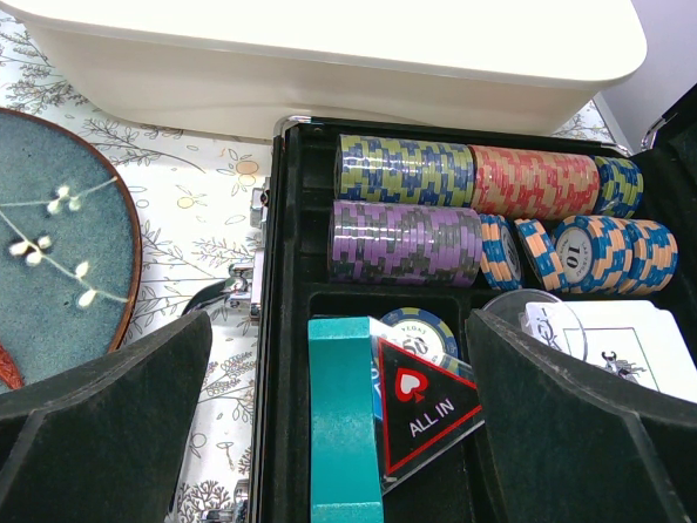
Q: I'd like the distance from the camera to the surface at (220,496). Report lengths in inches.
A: ~6.9 in
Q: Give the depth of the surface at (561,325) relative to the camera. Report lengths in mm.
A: ~206 mm
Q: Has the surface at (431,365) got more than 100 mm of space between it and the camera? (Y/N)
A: Y
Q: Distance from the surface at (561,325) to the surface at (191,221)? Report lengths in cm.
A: ~18.9 cm
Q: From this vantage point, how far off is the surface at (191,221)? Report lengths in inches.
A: ~9.6 in
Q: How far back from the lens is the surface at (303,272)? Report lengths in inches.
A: ~8.2 in
